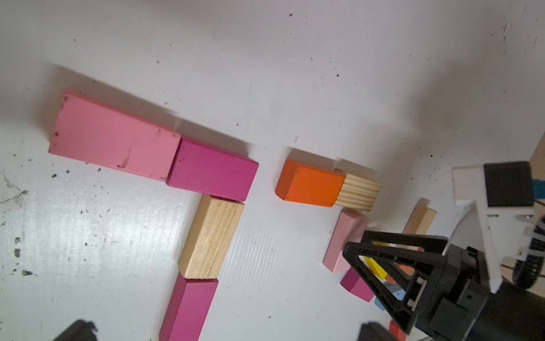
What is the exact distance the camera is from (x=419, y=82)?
0.992 feet

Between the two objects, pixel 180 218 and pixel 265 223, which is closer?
pixel 180 218

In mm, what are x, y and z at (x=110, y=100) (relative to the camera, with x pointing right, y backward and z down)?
(-87, -137, -35)

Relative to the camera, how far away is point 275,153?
0.721ft

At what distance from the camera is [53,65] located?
0.387ft

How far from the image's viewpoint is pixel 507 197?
0.260 m

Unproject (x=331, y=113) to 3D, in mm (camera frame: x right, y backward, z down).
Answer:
(46, -242, -44)

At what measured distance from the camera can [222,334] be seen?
25.2 centimetres

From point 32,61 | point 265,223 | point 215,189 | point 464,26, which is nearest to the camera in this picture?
point 32,61

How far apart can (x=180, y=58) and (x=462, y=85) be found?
0.330m

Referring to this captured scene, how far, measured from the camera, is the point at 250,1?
169 mm

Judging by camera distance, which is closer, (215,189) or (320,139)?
(215,189)

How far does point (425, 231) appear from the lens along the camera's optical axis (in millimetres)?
395

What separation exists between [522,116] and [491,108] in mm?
123

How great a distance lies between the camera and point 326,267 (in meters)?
0.317

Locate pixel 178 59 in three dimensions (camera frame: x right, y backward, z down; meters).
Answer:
(-0.054, -0.153, -0.059)

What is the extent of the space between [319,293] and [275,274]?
8.5cm

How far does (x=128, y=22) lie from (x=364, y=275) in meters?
0.288

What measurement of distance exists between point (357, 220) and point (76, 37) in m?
0.268

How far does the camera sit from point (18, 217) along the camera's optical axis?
0.126m

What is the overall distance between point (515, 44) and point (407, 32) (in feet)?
0.726

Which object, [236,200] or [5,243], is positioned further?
[236,200]

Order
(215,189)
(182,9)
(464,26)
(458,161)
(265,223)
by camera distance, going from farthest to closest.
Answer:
(458,161)
(464,26)
(265,223)
(215,189)
(182,9)
